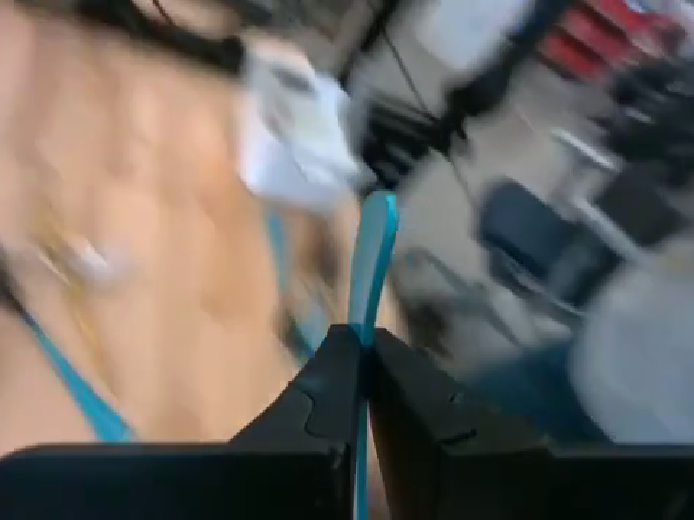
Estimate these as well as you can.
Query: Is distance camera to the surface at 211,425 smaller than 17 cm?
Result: no
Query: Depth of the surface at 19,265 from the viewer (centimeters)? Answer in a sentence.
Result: In this image, the depth of the surface at 19,265 is roughly 34.2 cm.
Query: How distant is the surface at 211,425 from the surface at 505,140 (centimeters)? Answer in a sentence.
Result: The vector from the surface at 505,140 to the surface at 211,425 has a length of 285.3 cm.
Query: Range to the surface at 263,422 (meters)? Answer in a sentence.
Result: The surface at 263,422 sits 0.062 m from the camera.
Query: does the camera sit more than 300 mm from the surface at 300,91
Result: yes
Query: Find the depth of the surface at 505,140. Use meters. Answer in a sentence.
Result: In this image, the depth of the surface at 505,140 is roughly 2.865 m.
